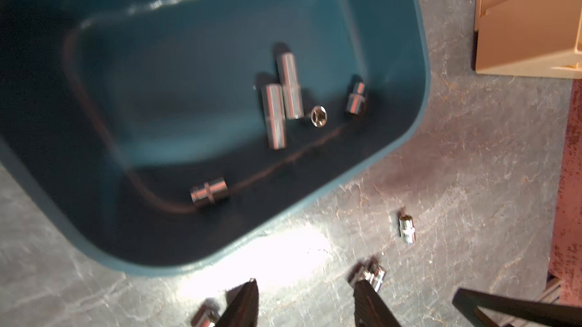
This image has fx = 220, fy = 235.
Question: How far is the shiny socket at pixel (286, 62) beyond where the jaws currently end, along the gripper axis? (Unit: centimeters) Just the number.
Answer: 12.9

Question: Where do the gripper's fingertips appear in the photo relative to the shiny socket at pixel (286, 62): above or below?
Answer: below

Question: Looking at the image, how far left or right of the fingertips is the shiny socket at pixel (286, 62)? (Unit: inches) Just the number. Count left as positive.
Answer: +0.6

